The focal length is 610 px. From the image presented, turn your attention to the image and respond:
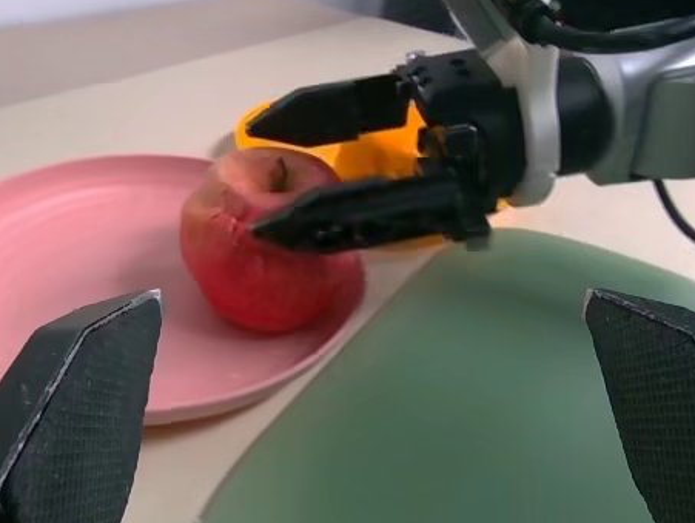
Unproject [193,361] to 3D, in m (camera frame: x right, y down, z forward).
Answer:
(-0.062, 0.041, 0.243)

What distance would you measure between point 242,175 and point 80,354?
189 millimetres

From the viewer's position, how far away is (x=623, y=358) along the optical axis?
90 mm

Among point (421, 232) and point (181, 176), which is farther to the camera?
point (181, 176)

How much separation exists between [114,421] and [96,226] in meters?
0.259

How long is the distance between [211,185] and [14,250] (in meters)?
0.114

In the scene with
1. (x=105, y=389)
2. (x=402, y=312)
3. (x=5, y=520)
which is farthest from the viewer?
(x=402, y=312)

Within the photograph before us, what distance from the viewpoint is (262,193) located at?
0.249 metres

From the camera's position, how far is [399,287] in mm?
310

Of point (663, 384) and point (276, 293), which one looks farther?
point (276, 293)

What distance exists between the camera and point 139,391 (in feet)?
0.291

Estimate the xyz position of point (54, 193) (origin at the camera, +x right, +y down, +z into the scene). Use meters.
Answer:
(-0.159, -0.037, 0.322)

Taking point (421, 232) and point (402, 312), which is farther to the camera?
point (402, 312)

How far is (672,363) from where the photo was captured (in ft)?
0.256

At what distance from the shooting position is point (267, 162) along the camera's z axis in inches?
10.49

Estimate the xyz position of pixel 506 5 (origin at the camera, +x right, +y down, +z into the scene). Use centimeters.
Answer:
(5.4, -8.8, 20.8)

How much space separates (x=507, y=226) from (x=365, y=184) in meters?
0.178

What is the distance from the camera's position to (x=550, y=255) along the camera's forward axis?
35.9 cm

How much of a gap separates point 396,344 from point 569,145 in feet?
0.362

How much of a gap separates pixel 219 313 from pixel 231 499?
0.089 meters

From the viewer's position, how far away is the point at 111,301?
8.8cm

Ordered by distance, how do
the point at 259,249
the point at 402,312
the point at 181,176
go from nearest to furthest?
the point at 259,249, the point at 402,312, the point at 181,176

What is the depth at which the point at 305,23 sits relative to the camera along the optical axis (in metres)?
0.790
